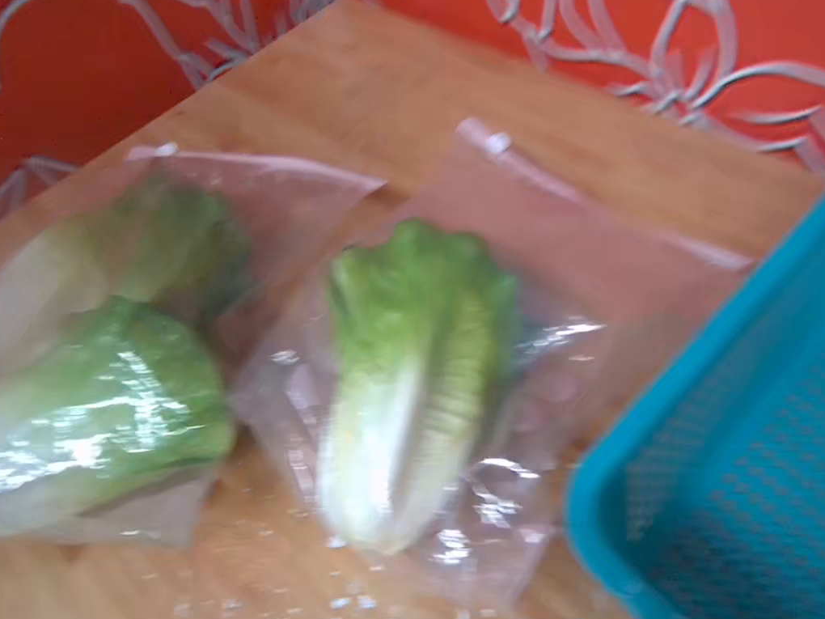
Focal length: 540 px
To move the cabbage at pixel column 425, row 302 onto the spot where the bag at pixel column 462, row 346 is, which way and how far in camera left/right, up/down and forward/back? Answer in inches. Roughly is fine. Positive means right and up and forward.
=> (1, -1, 0)
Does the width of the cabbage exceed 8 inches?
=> no
